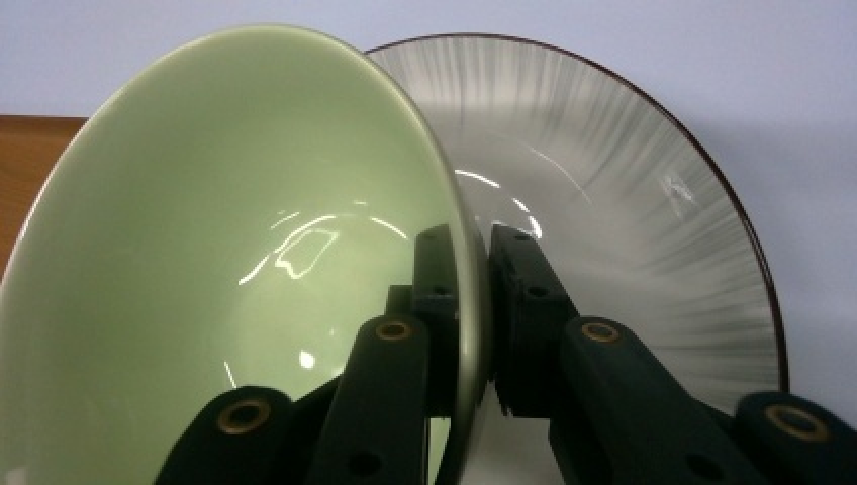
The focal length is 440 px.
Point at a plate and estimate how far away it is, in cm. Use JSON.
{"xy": [625, 221], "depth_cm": 12.0}
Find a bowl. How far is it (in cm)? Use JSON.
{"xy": [233, 251], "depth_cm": 18.2}
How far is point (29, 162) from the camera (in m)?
0.270
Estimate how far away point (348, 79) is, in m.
0.107
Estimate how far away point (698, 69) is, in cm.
14.0
